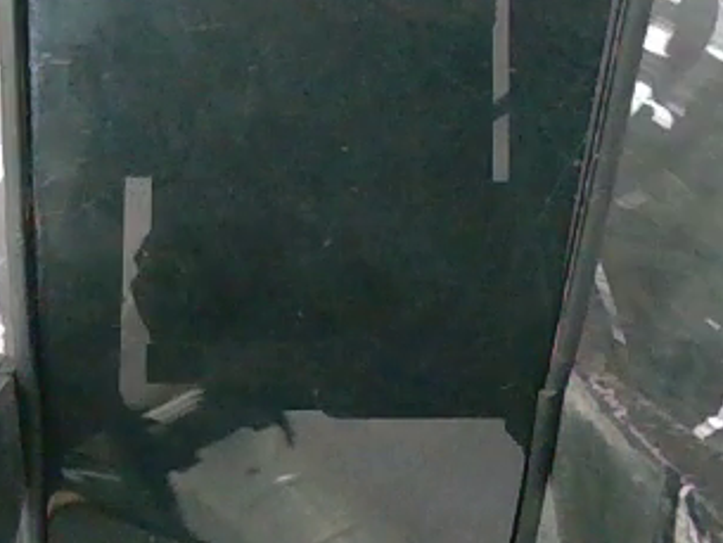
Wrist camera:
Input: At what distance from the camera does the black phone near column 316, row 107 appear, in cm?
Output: 11.9 centimeters.
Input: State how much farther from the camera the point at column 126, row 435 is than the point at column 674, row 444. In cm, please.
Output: 3.1 centimeters.
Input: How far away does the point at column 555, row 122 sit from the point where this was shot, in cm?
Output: 12.1 centimeters.
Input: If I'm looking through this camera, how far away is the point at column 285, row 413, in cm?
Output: 13.5 centimeters.
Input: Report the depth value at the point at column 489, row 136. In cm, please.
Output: 12.1 centimeters.
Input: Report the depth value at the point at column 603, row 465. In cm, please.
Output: 11.8 centimeters.
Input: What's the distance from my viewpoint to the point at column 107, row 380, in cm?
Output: 13.5 centimeters.
